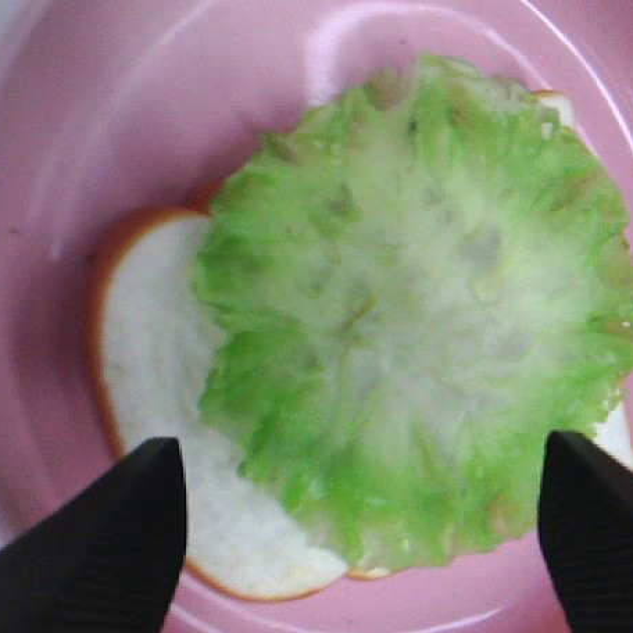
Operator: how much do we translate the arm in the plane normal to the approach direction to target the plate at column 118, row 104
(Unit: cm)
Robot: Move 5.1 centimeters to the left and 6.0 centimeters up.
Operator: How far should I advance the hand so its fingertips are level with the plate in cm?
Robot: Roughly 5.1 centimeters ahead of the tips.
